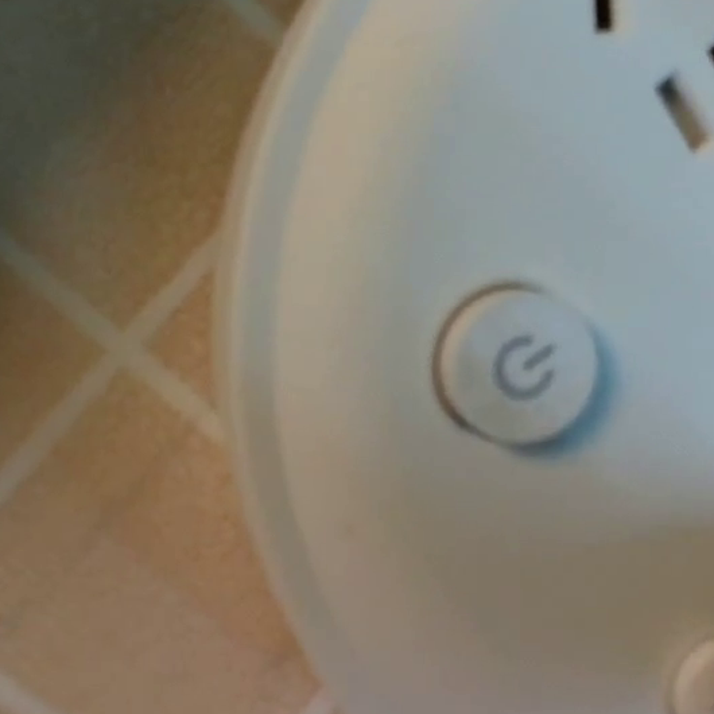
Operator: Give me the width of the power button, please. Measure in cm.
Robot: 1.6 cm
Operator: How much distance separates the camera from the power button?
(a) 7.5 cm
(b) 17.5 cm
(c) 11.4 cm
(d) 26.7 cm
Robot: c
